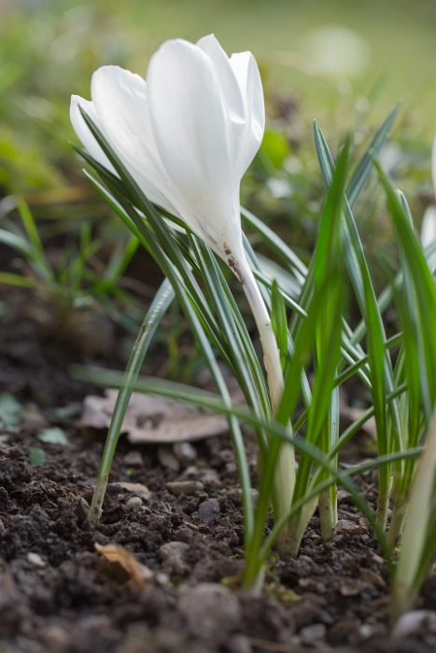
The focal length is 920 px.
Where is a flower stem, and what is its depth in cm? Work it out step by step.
Location: (273, 387)
Opposite edges: (246, 264), (289, 508)
Size in the image = √((289 - 246)² + (508 - 264)²) = 248 px
Real size ≈ 5.3 cm
Depth = focal length × real size / size in the image = 920 × 5.3 / 248 = 19.7 cm
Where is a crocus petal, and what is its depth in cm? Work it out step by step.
Location: (193, 136)
Opposite edges: (173, 41), (221, 254)
Size in the image = √((221 - 173)² + (254 - 41)²) = 218 px
Real size ≈ 4.4 cm
Depth = focal length × real size / size in the image = 920 × 4.4 / 218 = 18.6 cm
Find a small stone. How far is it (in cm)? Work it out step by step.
Location: (210, 611)
Opposite edges: (184, 590), (233, 630)
Size in the image = √((233 - 184)² + (630 - 590)²) = 63 px
Real size ≈ 1.2 cm
Depth = focal length × real size / size in the image = 920 × 1.2 / 63 = 17.5 cm
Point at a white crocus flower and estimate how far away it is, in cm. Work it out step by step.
Location: (190, 147)
Opposite edges: (153, 58), (288, 506)
Size in the image = √((288 - 153)² + (506 - 58)²) = 468 px
Real size ≈ 9.7 cm
Depth = focal length × real size / size in the image = 920 × 9.7 / 468 = 19.1 cm
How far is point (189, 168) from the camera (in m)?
0.188
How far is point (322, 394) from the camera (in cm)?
18.5
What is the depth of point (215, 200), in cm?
19.2
